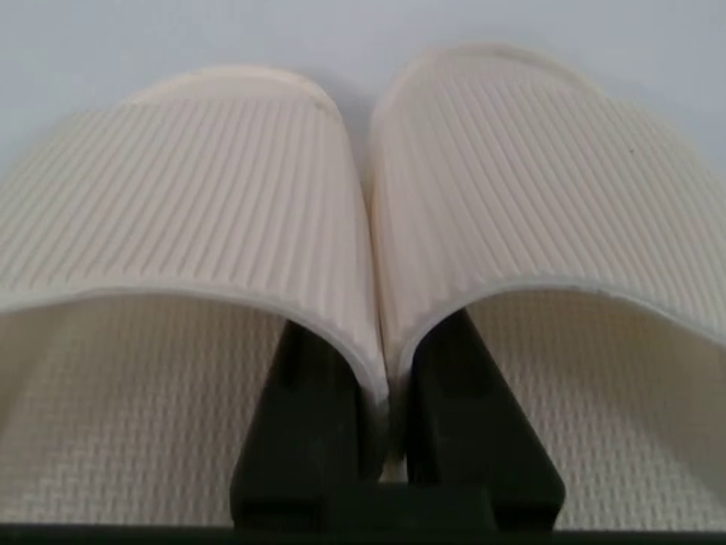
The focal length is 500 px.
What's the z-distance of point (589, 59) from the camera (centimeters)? About 31.6 cm from the camera.
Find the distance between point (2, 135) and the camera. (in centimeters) Maybe 29.4 cm.
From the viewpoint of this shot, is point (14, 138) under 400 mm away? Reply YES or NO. YES
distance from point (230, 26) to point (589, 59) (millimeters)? Close to 238 mm.
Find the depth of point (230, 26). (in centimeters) About 33.8 cm.
